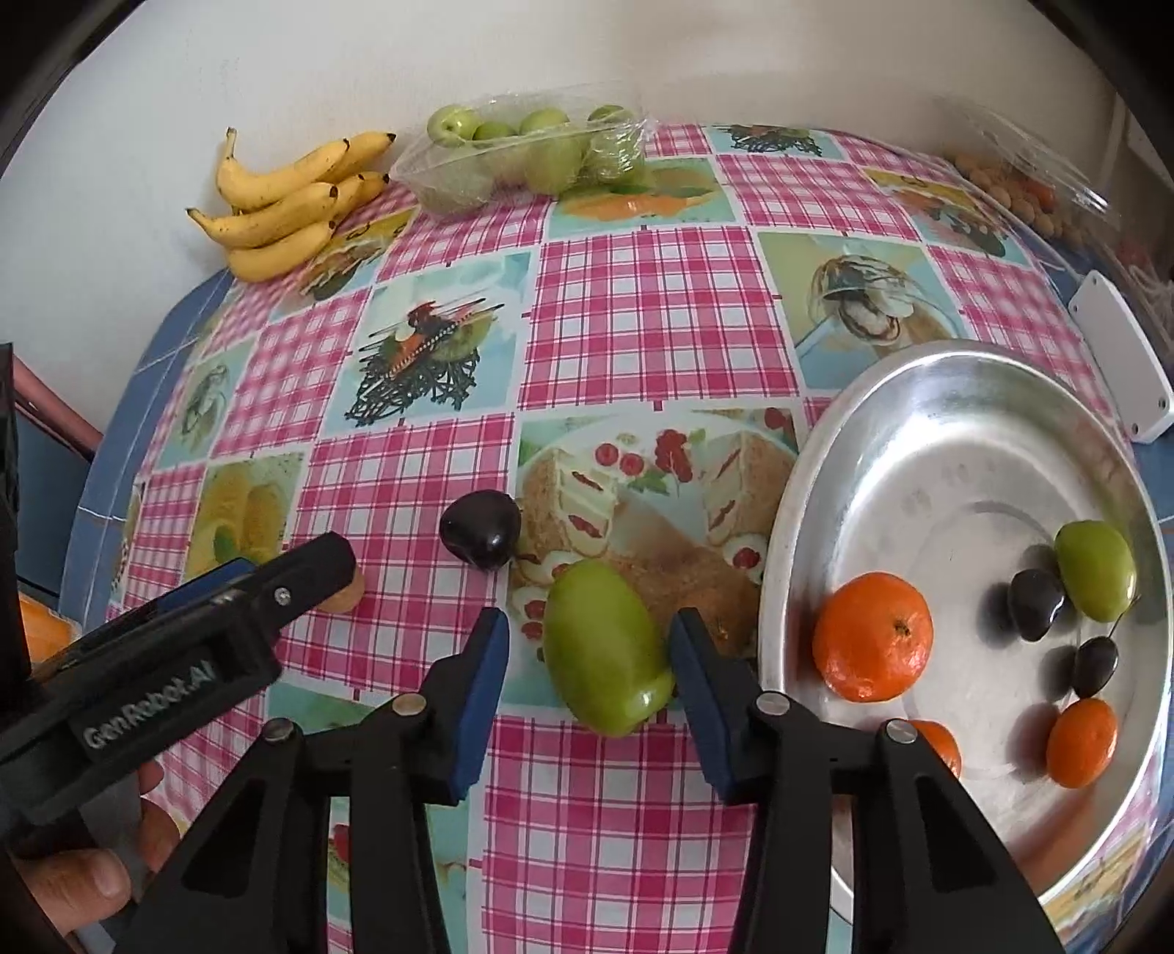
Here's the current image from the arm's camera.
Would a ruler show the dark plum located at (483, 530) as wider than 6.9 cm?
no
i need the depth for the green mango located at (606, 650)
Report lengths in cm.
12 cm
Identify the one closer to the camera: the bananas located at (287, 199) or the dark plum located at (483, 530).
the dark plum
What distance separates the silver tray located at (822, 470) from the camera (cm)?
13 cm
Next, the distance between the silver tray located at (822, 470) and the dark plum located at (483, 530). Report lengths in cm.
11 cm
